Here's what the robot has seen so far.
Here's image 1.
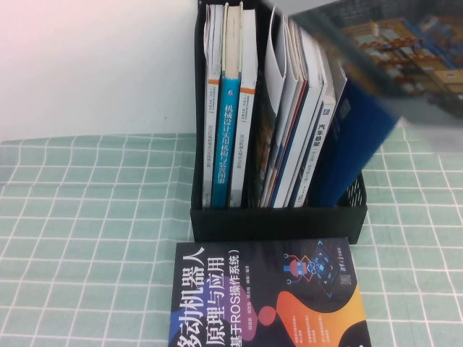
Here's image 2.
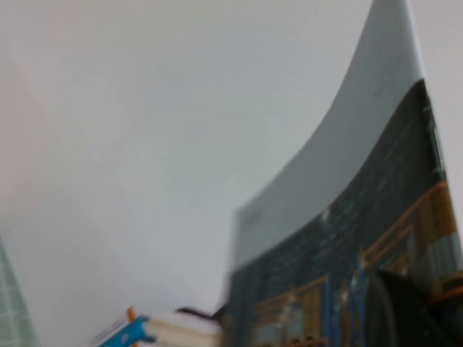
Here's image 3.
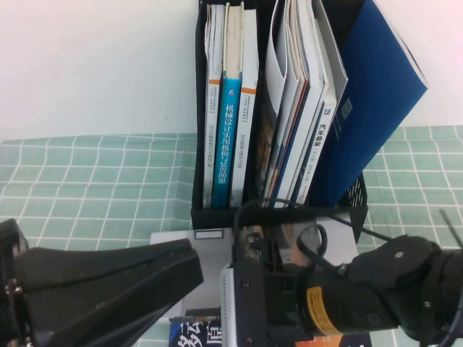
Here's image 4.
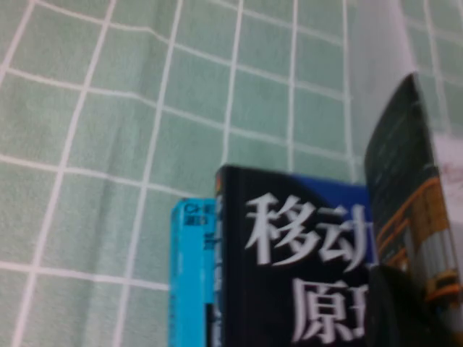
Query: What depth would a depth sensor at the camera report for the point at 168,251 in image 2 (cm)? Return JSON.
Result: {"answer_cm": 56.4}
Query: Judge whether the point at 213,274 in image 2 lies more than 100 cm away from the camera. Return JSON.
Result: {"answer": false}
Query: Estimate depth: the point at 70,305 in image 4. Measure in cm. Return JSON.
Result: {"answer_cm": 18.0}
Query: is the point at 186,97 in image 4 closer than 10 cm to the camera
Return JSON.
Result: {"answer": false}
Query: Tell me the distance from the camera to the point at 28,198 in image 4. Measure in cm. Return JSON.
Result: {"answer_cm": 19.3}
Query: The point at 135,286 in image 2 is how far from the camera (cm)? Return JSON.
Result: {"answer_cm": 56.2}
